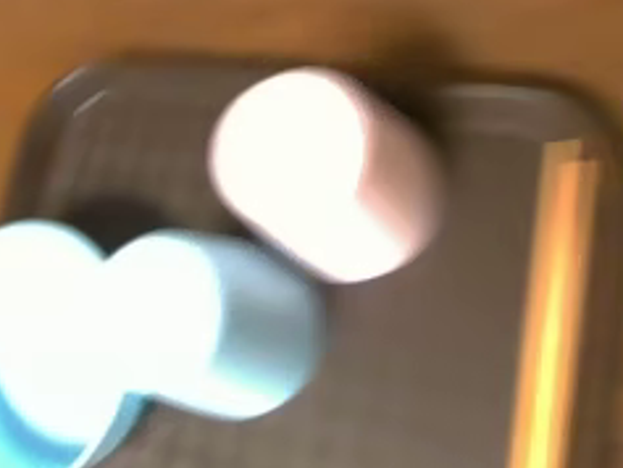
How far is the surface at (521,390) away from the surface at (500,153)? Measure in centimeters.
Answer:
I'd say 10cm.
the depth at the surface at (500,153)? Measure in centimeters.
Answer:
The surface at (500,153) sits about 37cm away.
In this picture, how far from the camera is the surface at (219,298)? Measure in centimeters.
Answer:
Depth: 31cm.
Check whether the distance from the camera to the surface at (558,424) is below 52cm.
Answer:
yes
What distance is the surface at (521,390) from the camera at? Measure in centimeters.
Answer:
It's 34cm away.
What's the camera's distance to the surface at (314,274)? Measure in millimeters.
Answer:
383mm.
